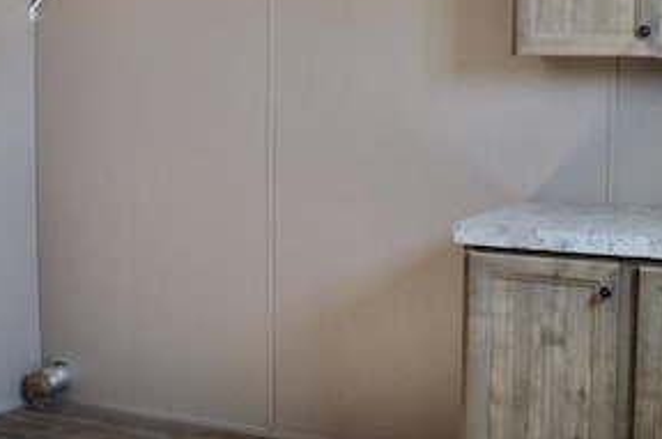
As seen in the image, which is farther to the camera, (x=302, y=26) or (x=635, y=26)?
(x=302, y=26)

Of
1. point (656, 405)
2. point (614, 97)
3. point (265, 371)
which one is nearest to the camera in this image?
point (656, 405)

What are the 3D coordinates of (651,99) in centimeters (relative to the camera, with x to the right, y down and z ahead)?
(99, -37, 330)

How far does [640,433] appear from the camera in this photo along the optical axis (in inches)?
113

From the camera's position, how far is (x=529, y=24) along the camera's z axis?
123 inches

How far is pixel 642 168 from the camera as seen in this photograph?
3344 millimetres

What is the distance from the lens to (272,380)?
4.08m

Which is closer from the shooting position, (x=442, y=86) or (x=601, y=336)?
(x=601, y=336)

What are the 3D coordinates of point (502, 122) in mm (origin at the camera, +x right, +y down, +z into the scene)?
(560, -315, 3530)

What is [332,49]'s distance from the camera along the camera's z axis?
3.80 m

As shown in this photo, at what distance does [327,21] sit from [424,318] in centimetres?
108

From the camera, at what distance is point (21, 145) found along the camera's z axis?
14.4 ft

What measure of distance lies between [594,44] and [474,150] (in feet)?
2.13

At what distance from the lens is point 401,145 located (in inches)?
146

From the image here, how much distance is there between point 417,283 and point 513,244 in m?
0.84

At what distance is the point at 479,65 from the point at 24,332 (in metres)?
2.17

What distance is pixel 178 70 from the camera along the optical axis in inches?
162

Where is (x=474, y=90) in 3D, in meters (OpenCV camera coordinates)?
(0.47, -0.42, 3.56)

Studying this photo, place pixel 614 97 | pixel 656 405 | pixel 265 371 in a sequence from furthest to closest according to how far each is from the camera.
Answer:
pixel 265 371 > pixel 614 97 > pixel 656 405

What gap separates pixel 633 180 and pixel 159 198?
1.82 meters

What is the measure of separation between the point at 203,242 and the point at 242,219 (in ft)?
0.65

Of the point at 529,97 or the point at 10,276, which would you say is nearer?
the point at 529,97

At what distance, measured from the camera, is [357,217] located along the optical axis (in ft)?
12.6
